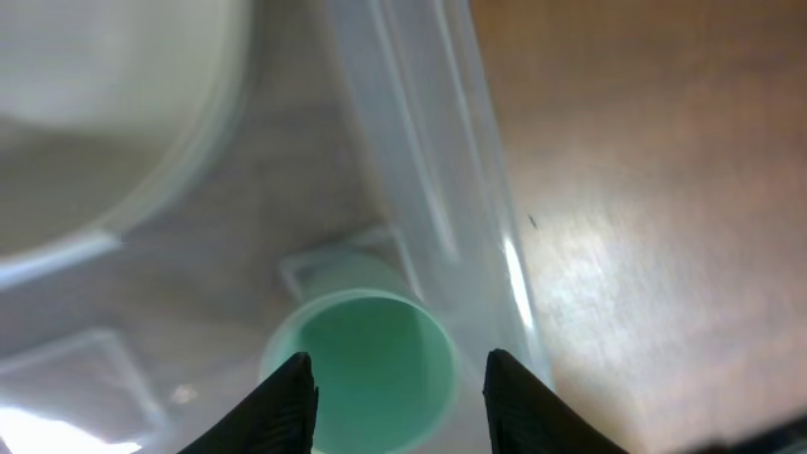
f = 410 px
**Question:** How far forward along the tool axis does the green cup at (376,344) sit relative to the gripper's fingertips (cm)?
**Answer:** 14.8

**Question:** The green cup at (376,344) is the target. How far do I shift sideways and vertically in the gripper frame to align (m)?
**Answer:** 0.019 left, 0.124 down

